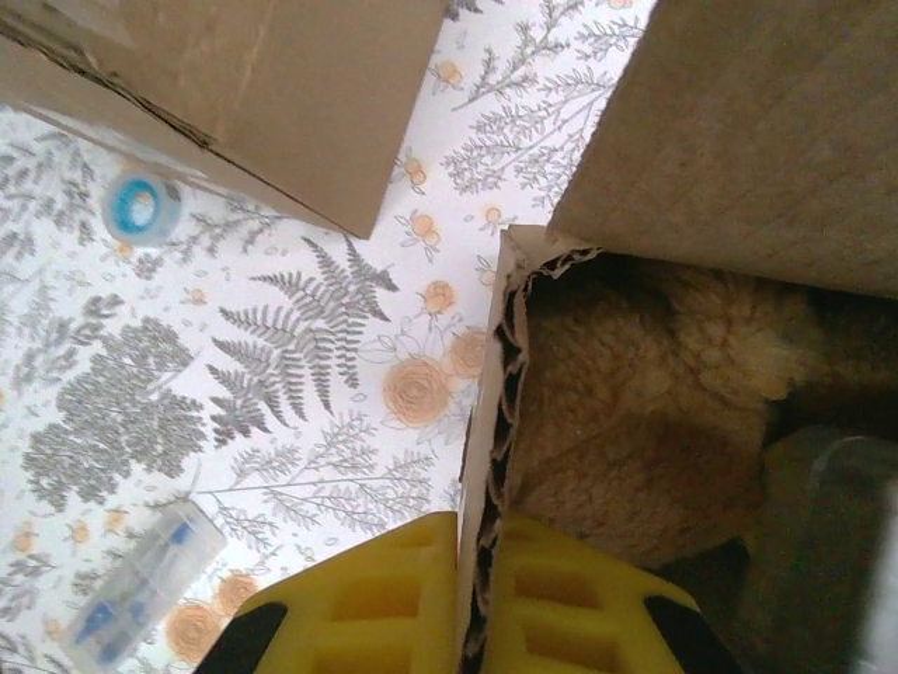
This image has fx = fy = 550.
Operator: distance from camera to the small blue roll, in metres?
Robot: 0.354
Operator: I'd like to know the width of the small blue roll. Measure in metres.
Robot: 0.053
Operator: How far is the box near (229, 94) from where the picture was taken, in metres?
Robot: 0.172
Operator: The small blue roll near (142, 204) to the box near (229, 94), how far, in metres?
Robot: 0.224
